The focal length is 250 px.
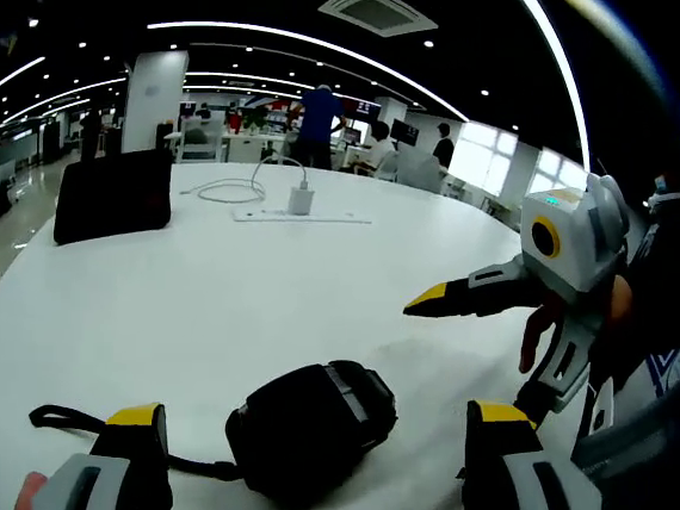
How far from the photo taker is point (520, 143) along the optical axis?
4218 millimetres

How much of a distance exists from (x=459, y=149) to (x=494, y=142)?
104.0 centimetres

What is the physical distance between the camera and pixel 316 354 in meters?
0.21

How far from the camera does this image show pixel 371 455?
136 mm

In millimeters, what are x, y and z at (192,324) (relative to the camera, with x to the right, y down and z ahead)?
(-136, 61, 199)

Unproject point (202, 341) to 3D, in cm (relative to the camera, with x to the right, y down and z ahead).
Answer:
(-11.9, 7.2, 18.6)

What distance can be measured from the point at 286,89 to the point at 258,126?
3.07m

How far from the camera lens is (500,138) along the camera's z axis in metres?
4.64

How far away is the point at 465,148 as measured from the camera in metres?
5.51

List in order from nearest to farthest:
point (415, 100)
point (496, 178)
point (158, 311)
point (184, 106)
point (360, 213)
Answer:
point (158, 311)
point (360, 213)
point (184, 106)
point (496, 178)
point (415, 100)

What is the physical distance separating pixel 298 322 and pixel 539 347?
0.40 meters

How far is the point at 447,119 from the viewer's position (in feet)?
18.97

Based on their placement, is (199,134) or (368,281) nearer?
(368,281)

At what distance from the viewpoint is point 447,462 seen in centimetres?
13.5

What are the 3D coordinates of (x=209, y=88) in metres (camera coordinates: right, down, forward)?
(-3.025, -4.151, 4.558)

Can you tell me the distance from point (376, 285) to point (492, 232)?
1060 mm

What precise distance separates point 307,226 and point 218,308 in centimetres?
26.8

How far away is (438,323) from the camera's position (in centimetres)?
30.4

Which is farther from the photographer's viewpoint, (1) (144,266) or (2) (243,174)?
(2) (243,174)

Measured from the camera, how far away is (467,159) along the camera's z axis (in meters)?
5.52

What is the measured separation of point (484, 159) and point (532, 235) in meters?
6.41

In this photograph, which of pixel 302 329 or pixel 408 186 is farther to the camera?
pixel 408 186

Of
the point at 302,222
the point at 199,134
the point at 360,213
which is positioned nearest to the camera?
the point at 302,222
